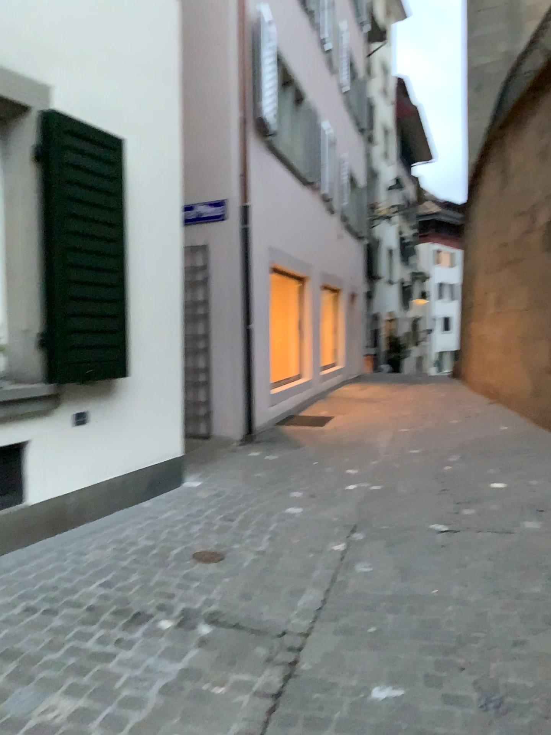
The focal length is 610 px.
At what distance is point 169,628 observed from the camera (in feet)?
8.50

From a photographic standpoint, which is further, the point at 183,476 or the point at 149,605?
the point at 183,476

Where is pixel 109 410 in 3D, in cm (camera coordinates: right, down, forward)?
(-112, 34, 412)

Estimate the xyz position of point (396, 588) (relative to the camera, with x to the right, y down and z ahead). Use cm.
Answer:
(60, 112, 299)

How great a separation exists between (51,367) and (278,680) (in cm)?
213

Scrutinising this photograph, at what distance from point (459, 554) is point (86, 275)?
272cm

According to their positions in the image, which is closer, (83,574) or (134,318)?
(83,574)

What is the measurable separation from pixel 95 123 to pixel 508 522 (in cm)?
364

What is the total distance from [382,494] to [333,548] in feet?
3.77

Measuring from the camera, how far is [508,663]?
90.0 inches

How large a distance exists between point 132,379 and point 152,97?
2.09 m

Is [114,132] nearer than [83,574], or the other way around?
[83,574]

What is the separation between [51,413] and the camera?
11.9 ft

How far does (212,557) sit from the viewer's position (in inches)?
133

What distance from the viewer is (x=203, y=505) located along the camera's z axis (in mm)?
4285

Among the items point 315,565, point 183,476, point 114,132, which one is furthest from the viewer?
point 183,476

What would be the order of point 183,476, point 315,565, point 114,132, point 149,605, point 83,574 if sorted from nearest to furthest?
point 149,605, point 83,574, point 315,565, point 114,132, point 183,476

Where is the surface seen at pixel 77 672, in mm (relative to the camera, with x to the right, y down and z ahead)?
(-727, 1154, 2254)

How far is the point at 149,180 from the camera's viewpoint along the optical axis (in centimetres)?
446

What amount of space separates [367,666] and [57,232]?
2740mm

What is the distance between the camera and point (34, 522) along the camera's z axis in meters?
3.51

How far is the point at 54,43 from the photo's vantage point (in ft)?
11.8

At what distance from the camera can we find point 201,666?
2334 millimetres
